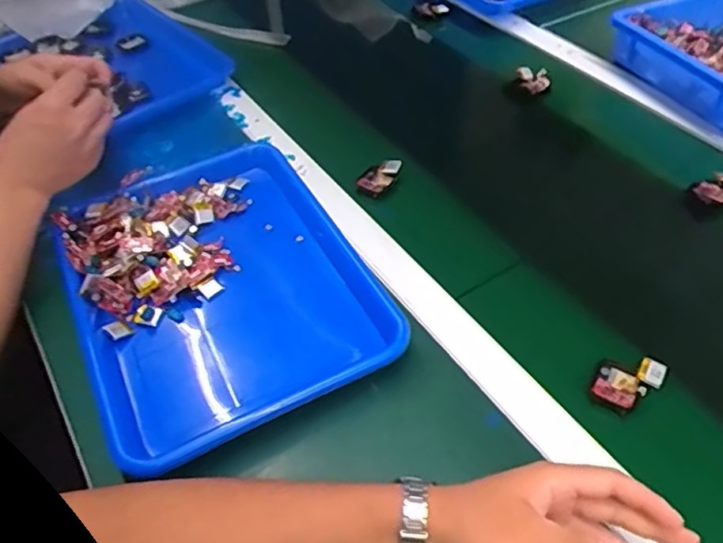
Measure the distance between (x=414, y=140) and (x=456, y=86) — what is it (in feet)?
0.644

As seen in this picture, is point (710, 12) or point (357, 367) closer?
point (357, 367)

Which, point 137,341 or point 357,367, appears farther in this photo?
point 137,341

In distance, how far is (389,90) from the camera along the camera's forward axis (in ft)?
5.006

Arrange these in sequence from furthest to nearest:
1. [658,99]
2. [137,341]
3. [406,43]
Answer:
[406,43]
[658,99]
[137,341]

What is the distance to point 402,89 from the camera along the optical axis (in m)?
1.549

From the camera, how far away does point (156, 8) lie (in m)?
0.955

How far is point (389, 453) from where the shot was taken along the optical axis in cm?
49.6

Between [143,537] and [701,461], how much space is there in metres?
0.395

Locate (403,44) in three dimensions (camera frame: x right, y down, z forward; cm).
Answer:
(9.4, -51.3, 139.6)

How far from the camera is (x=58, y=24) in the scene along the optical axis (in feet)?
2.919

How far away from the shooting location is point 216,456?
495 millimetres

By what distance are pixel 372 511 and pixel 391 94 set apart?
1296 mm

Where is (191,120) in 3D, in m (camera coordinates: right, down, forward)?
(-0.213, -0.189, 0.774)

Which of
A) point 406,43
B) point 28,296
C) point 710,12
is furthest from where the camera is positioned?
point 406,43

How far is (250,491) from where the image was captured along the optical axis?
40.1 centimetres

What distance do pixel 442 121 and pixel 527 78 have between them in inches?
36.40

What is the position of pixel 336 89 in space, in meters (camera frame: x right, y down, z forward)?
(-0.058, -0.424, 1.441)

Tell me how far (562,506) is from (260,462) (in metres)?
0.234

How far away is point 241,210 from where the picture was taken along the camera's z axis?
25.82 inches

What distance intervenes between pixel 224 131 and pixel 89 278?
294 millimetres

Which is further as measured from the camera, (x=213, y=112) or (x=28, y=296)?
(x=213, y=112)

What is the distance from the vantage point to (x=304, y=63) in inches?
51.07
